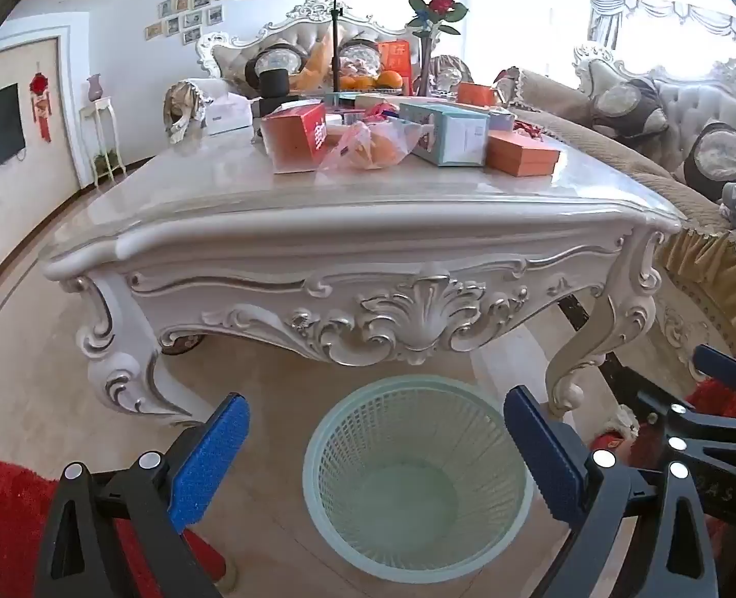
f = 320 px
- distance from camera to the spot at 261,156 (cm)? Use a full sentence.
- From the lens, the spot at 261,156 is about 28.8 centimeters away.
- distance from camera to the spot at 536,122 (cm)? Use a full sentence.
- From the lens, the spot at 536,122 is about 105.3 centimeters away.
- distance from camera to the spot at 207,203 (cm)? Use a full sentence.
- From the lens, the spot at 207,203 is about 20.4 centimeters away.
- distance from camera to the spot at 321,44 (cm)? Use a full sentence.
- From the lens, the spot at 321,44 is about 68.7 centimeters away.
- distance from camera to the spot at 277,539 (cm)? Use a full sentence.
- From the lens, the spot at 277,539 is about 39.4 centimeters away.
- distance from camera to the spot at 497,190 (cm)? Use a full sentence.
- From the lens, the spot at 497,190 is about 21.5 centimeters away.
